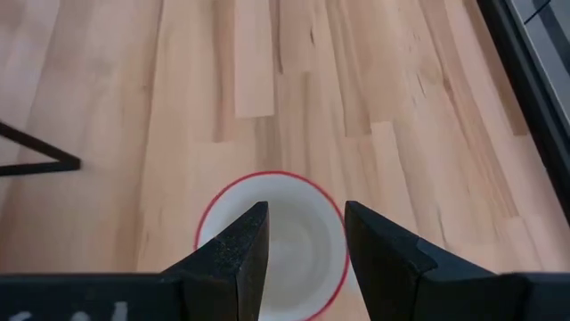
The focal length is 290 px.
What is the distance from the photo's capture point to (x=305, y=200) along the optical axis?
0.276 meters

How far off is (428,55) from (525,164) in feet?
0.488

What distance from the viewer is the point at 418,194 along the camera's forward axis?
0.893 ft

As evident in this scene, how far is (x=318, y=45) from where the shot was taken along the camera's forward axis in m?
0.340

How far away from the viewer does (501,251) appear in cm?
25.1

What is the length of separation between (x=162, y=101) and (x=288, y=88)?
0.459 feet

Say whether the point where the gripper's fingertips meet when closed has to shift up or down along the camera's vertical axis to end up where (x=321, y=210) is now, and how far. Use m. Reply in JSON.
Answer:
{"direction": "down", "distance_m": 0.025}

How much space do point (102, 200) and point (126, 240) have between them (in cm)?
5.0

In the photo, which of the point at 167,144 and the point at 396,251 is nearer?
the point at 396,251

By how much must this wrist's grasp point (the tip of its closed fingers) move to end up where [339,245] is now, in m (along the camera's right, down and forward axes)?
(0.040, 0.054, 0.151)

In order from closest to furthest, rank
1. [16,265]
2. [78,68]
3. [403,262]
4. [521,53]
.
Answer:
[403,262], [16,265], [521,53], [78,68]

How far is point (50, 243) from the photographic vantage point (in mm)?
272

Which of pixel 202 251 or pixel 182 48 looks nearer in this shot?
pixel 202 251

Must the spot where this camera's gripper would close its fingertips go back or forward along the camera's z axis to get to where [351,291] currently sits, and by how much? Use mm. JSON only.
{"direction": "forward", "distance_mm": 137}

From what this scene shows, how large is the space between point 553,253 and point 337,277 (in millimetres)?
187

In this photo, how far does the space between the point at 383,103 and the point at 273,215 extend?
6.46 inches

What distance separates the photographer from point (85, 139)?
310 millimetres

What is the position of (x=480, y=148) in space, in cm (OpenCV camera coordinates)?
(19.5, -1.5, 28.5)

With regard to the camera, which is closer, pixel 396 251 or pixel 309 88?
pixel 396 251

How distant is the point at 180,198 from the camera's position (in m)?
0.282

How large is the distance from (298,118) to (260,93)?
52 mm

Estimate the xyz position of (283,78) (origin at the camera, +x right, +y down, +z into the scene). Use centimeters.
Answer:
(0.0, -9.5, 32.5)

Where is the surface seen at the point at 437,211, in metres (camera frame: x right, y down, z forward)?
(0.142, 0.044, 0.266)

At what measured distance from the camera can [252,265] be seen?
74mm

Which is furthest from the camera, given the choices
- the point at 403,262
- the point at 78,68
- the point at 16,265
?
the point at 78,68

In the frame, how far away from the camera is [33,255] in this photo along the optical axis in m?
0.269

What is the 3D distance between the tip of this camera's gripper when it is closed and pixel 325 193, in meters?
0.171
